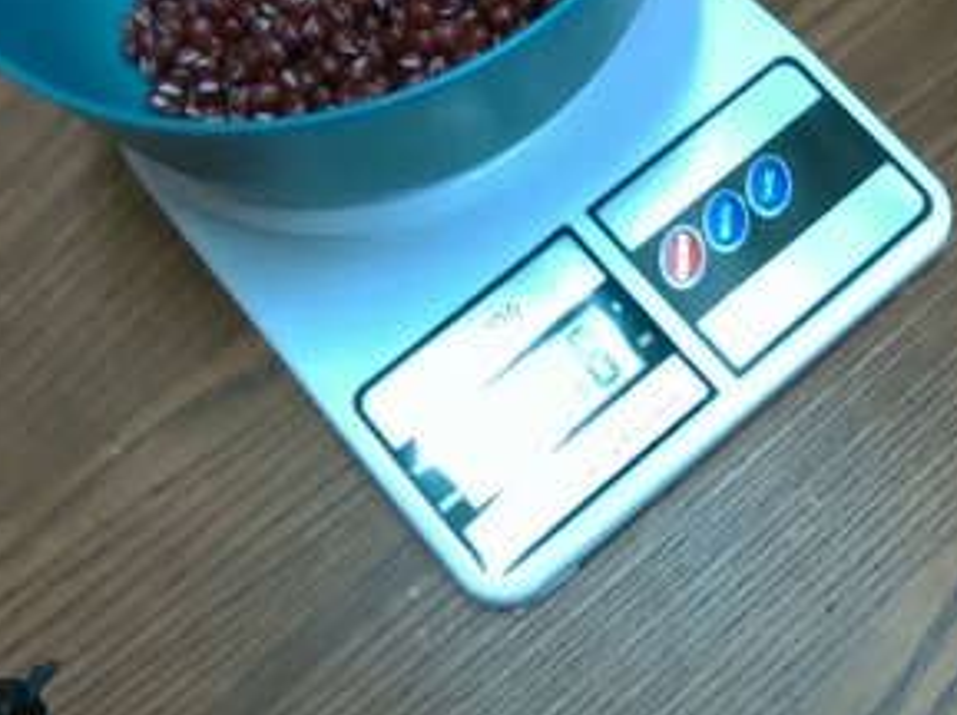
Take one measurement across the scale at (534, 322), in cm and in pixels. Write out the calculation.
Actual span ≈ 15.2 cm
Edges: (310, 396), (774, 16)
Span in the image = √((774 - 310)² + (396 - 16)²) = 600 px
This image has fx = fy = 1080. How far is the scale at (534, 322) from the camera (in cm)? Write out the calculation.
Distance from the camera = focal length × actual span / span in the image = 1080 × 15.2 / 600 = 27.4 cm
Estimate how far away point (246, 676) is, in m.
0.253
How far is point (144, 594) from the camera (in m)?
0.262
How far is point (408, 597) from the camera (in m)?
0.257
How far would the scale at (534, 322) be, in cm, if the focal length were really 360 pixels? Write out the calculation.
Distance from the camera = focal length × actual span / span in the image = 360 × 15.2 / 600 = 9.1 cm
